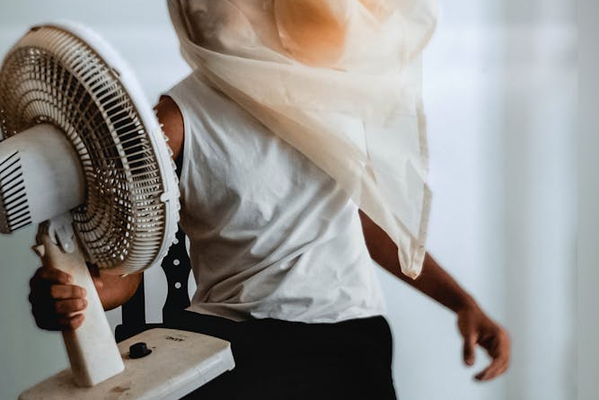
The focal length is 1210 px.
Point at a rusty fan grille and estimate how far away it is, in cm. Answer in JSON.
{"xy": [95, 140], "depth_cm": 179.7}
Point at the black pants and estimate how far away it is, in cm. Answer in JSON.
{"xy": [299, 358], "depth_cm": 209.3}
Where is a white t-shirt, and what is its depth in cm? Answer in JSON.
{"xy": [267, 222], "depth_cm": 214.3}
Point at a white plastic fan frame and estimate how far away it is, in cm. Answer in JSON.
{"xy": [147, 121], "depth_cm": 177.3}
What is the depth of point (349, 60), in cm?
216.1
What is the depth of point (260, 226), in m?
2.15
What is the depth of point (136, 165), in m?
1.79
